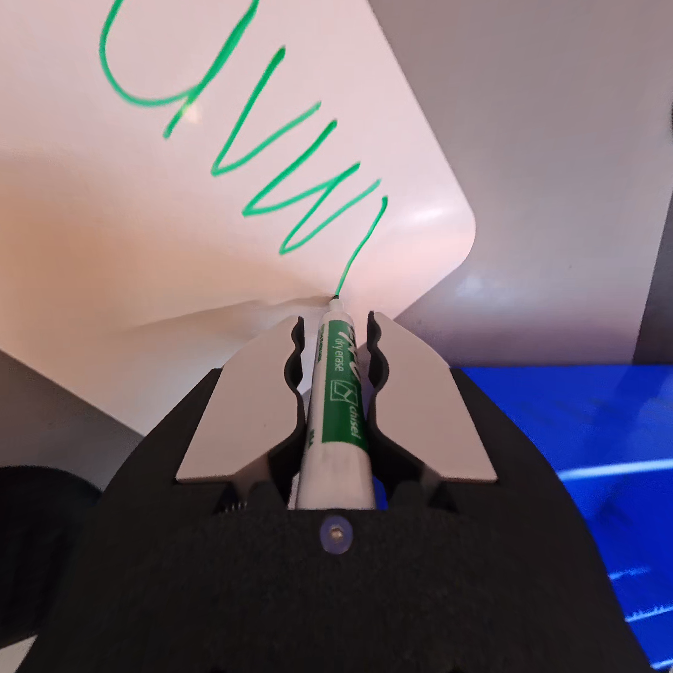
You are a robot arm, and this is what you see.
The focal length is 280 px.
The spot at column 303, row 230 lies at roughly 14.6 centimetres from the camera.
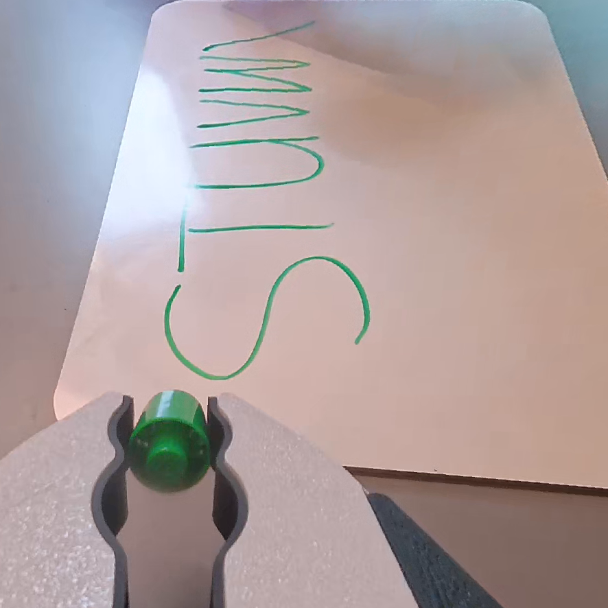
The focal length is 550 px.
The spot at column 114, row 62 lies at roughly 35.1 centimetres from the camera.
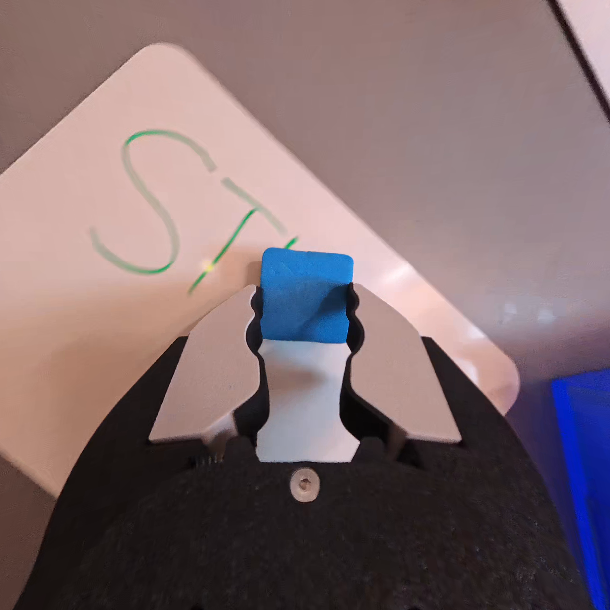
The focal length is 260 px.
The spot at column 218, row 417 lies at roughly 6.5 centimetres from the camera.
